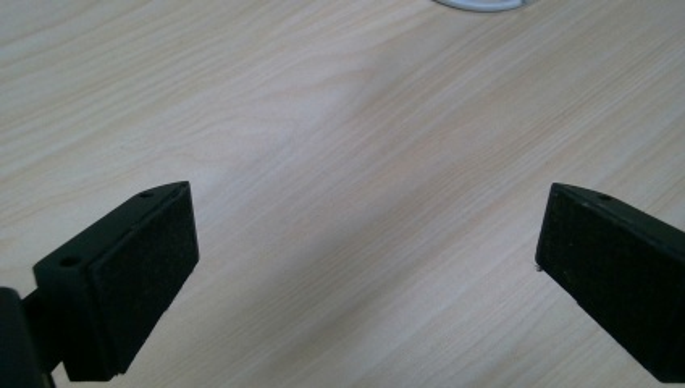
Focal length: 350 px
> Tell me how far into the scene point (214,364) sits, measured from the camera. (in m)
0.165 m
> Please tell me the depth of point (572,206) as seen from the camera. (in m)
0.081 m
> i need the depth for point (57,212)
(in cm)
17.8 cm
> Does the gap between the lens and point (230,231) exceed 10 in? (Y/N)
N
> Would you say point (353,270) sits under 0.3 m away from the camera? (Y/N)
Y
